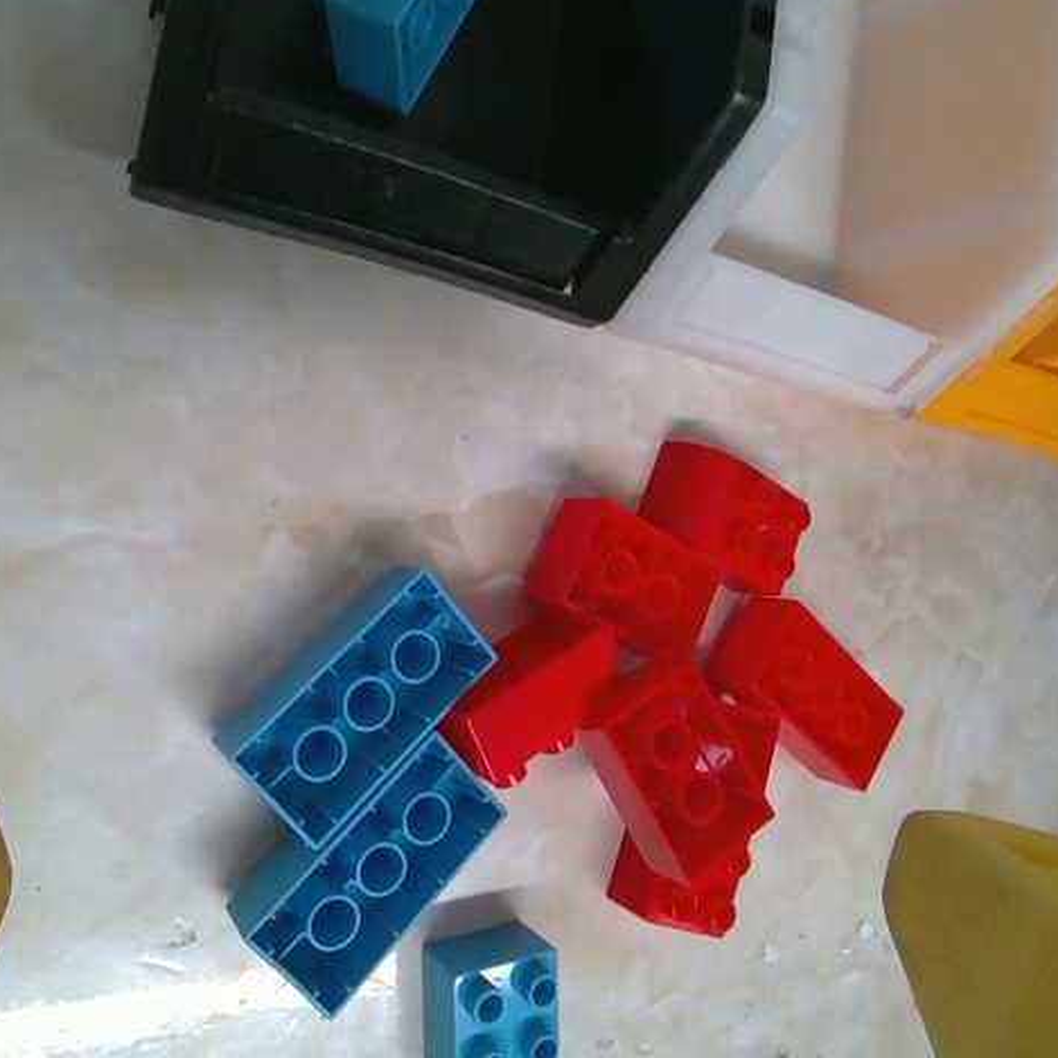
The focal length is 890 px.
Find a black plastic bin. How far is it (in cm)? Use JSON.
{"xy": [587, 100], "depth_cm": 23.7}
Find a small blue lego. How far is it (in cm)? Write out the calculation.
Position in the image: (492, 980)
Edges: (422, 990), (558, 990)
Apparent span = 558 - 422 = 136 px
True span ≈ 3.6 cm
Distance from the camera = focal length * true span / apparent span = 890 * 3.6 / 136 = 23.6 cm
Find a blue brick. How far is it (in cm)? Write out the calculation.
Position in the image: (316, 741)
Edges: (264, 795), (454, 605)
Apparent span = sqrt((454 - 264)^2 + (795 - 605)^2) = 269 px
True span ≈ 6.3 cm
Distance from the camera = focal length * true span / apparent span = 890 * 6.3 / 269 = 20.8 cm
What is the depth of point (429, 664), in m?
0.218
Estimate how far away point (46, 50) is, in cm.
19.9
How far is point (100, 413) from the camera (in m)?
0.205
